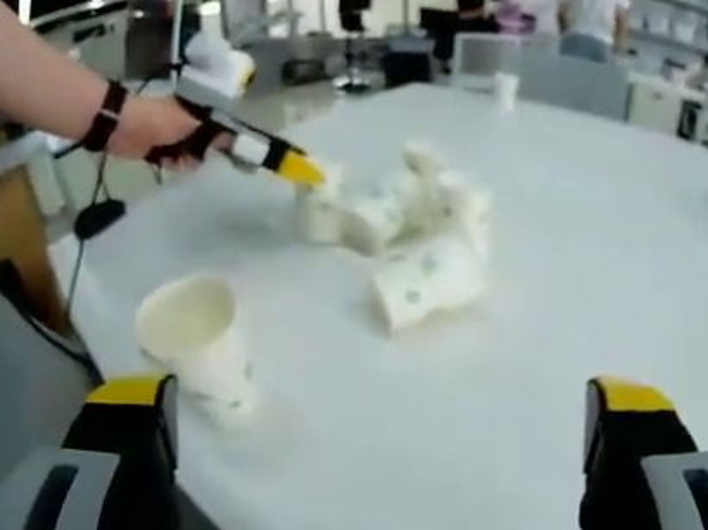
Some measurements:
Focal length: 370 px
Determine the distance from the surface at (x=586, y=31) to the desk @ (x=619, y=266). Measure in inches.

86.0 in.

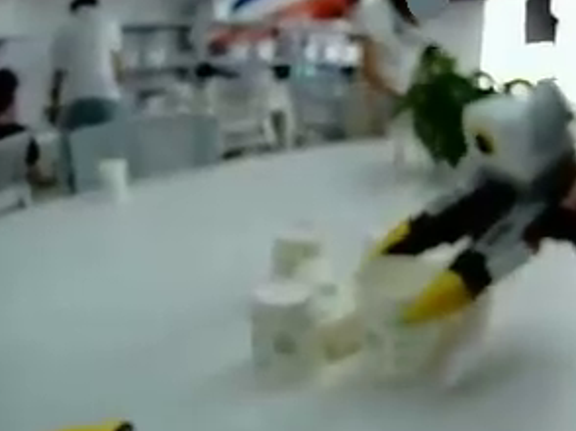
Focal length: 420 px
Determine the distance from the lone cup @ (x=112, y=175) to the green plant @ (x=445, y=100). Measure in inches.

30.6 in.

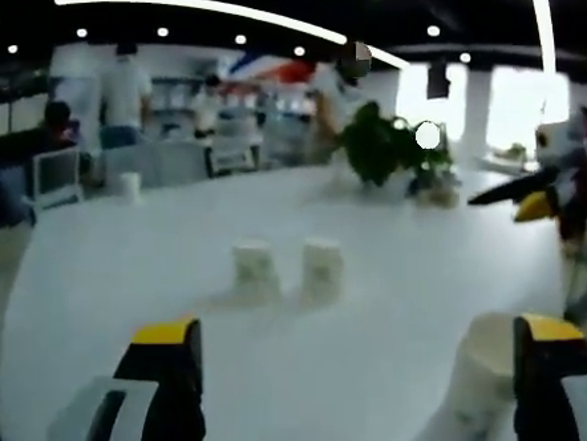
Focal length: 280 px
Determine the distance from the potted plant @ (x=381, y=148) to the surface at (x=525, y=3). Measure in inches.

141.4 in.

